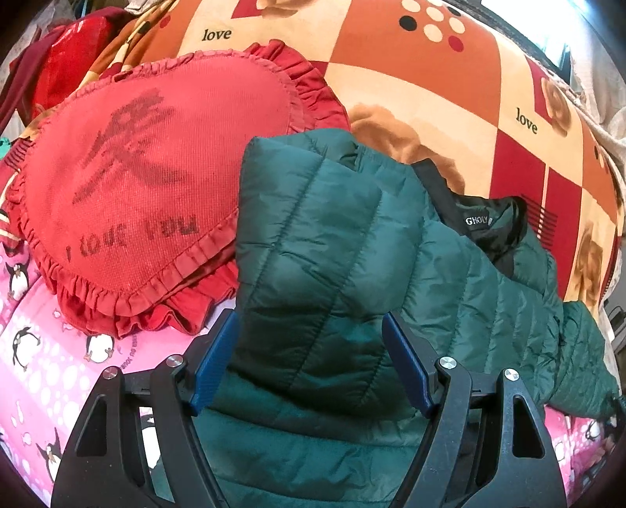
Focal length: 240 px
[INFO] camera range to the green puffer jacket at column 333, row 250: 147mm.
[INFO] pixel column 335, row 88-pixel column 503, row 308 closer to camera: Pixel column 503, row 308.
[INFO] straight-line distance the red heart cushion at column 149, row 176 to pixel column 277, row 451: 225mm.
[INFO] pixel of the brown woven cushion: Not in the image.
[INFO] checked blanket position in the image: column 391, row 67
